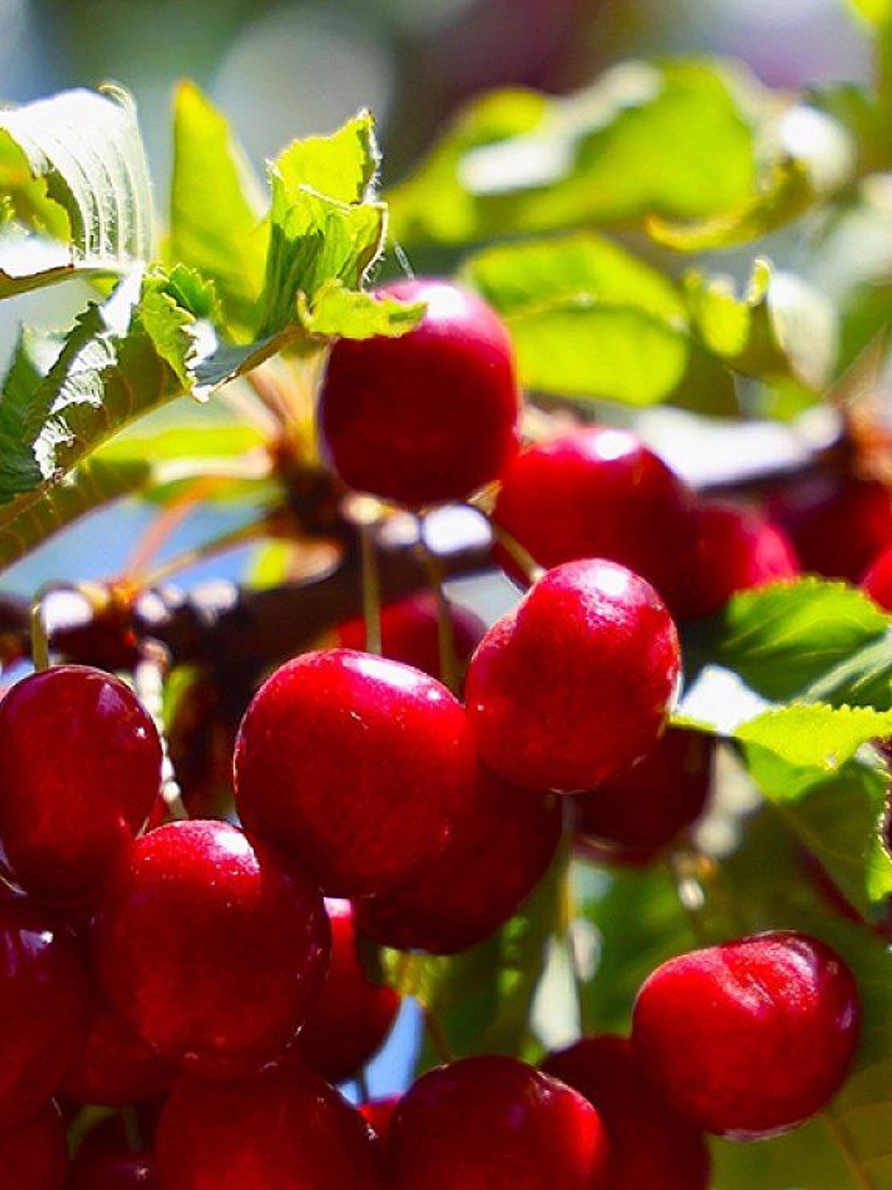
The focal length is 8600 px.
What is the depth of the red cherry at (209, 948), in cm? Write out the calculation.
Opposite edges: (209, 820), (209, 1075)
Real size ≈ 2.3 cm
Size in the image = 1075 - 820 = 255 px
Depth = focal length * real size / size in the image = 8600 * 2.3 / 255 = 77.6 cm
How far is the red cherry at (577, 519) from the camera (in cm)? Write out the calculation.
Opposite edges: (500, 479), (695, 539)
Real size ≈ 1.9 cm
Size in the image = sqrt((695 - 500)^2 + (539 - 479)^2) = 204 px
Depth = focal length * real size / size in the image = 8600 * 1.9 / 204 = 80.1 cm
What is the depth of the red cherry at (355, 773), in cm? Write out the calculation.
Opposite edges: (352, 650), (352, 896)
Real size ≈ 2.2 cm
Size in the image = 896 - 650 = 246 px
Depth = focal length * real size / size in the image = 8600 * 2.2 / 246 = 76.9 cm
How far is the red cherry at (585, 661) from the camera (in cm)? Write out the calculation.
Opposite edges: (573, 560), (572, 794)
Real size ≈ 2.1 cm
Size in the image = sqrt((573 - 572)^2 + (794 - 560)^2) = 234 px
Depth = focal length * real size / size in the image = 8600 * 2.1 / 234 = 77.2 cm
